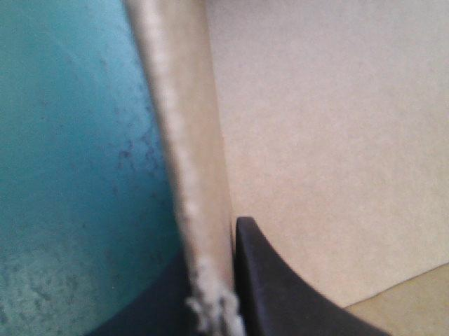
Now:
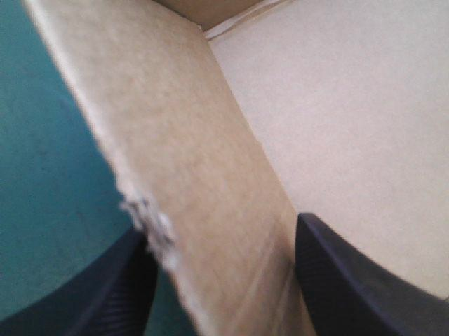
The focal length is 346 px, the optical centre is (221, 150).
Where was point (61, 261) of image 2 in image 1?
[47, 207]
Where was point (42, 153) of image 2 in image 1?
[42, 102]
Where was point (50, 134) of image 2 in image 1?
[53, 85]
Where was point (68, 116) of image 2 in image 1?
[72, 70]
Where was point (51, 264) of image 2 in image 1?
[37, 208]
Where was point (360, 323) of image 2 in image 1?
on the gripper
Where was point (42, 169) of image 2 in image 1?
[40, 117]
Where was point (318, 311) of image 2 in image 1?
on the gripper
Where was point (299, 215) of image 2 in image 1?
on the gripper
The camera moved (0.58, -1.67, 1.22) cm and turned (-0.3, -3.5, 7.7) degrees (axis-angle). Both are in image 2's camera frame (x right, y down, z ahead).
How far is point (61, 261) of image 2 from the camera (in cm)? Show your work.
Match in image 1: (47, 207)
Lens distortion: small
Corrected for the turn = (47, 207) rotated by (0.3, 3.5, -7.7) degrees = (82, 224)
Disparity in y = 224 - 261 = -37 px
Pixels from centre = 224 - 150 = 74 px
Depth = (focal length * move down - pixels from centre * move ahead) / disparity = (346 * (-1.67) - 74 * 1.22) / (-37) = (-577.82 - 90.28) / (-37) = -668.1 / (-37) = 18.1 cm
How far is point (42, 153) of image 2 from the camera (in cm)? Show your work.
Match in image 1: (42, 102)
Lens distortion: small
Corrected for the turn = (42, 102) rotated by (0.3, 3.5, -7.7) degrees = (63, 124)
Disparity in y = 124 - 153 = -29 px
Pixels from centre = 124 - 150 = -26 px
Depth = (focal length * move down - pixels from centre * move ahead) / disparity = (346 * (-1.67) - (-26) * 1.22) / (-29) = (-577.82 - (-31.72)) / (-29) = -546.1 / (-29) = 18.8 cm
